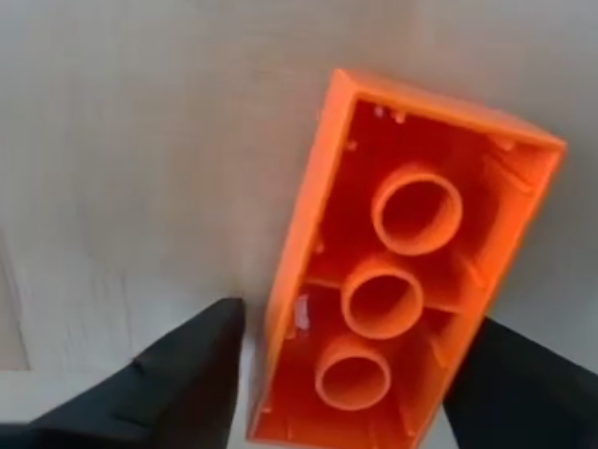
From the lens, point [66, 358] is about 4.2 inches away.
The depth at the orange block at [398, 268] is 3.0 inches.
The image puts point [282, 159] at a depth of 3.6 inches.
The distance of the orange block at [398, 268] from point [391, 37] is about 1.5 inches.
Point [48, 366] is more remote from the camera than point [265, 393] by 0.9 inches.
